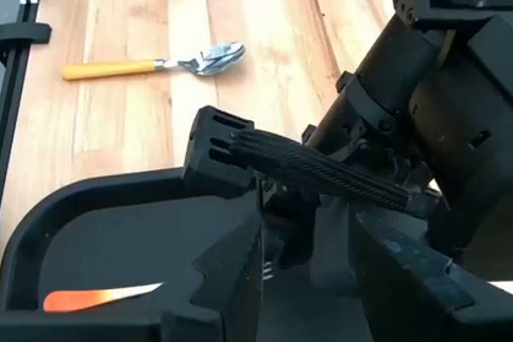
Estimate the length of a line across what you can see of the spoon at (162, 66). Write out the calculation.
Physical span ≈ 18.5 cm
Edge pixels: (68, 80), (241, 55)
Apparent span = √((241 - 68)² + (80 - 55)²) = 175 px
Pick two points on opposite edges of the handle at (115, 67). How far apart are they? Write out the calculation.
Physical span ≈ 9.9 cm
Edge pixels: (62, 73), (157, 63)
Apparent span = √((157 - 62)² + (73 - 63)²) = 96 px
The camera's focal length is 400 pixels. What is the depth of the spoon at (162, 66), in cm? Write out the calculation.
Depth = focal length · physical span / apparent span = 400 · 18.5 / 175 = 42.3 cm
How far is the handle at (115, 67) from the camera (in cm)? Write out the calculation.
Depth = focal length · physical span / apparent span = 400 · 9.9 / 96 = 41.2 cm
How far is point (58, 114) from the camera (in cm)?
39.2
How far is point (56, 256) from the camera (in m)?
0.320
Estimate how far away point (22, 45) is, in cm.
43.6
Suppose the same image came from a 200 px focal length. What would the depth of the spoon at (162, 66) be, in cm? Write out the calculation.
Depth = focal length · physical span / apparent span = 200 · 18.5 / 175 = 21.1 cm
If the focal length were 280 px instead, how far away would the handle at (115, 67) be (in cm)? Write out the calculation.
Depth = focal length · physical span / apparent span = 280 · 9.9 / 96 = 28.9 cm
